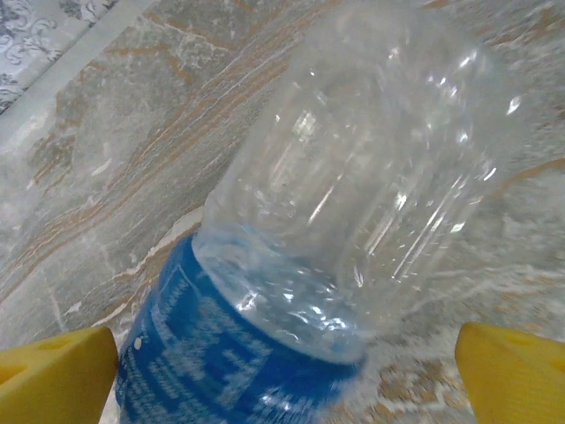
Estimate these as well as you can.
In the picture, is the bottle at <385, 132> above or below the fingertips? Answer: above
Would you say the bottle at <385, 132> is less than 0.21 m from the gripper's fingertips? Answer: yes
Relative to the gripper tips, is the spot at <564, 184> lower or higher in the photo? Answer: higher
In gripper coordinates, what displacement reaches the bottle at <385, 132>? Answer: right: 0.038 m, up: 0.043 m, forward: 0.064 m
